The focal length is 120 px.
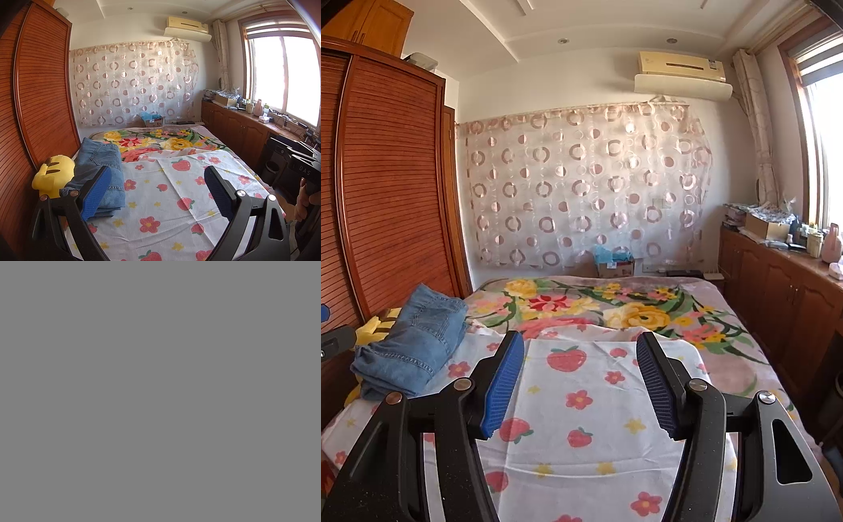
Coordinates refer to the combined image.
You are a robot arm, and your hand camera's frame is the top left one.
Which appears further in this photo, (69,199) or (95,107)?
(95,107)

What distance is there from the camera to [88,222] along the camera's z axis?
241 millimetres

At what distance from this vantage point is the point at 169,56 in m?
1.76

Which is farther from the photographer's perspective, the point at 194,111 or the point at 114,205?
the point at 194,111

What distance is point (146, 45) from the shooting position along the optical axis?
1630mm

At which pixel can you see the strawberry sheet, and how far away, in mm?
(170,200), 323 mm

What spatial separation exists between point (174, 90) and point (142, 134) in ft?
3.58

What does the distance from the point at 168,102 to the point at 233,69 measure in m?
1.33

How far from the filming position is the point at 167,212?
0.943 feet

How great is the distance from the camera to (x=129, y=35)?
1516 mm

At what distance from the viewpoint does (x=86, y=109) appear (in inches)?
73.35

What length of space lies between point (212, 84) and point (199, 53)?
653 millimetres

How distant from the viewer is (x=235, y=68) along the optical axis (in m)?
1.55

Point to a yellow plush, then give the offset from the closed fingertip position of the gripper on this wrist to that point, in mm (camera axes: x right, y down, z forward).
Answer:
(53,174), offset (-538, 169, 324)

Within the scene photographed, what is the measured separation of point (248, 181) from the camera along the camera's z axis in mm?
357

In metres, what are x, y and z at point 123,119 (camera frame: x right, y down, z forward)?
(-0.560, -0.280, 2.045)

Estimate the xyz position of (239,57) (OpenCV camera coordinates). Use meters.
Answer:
(1.338, -1.270, 1.386)

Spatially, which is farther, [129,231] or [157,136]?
[157,136]

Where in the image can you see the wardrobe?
[40,90]

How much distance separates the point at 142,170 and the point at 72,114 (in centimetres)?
106.1
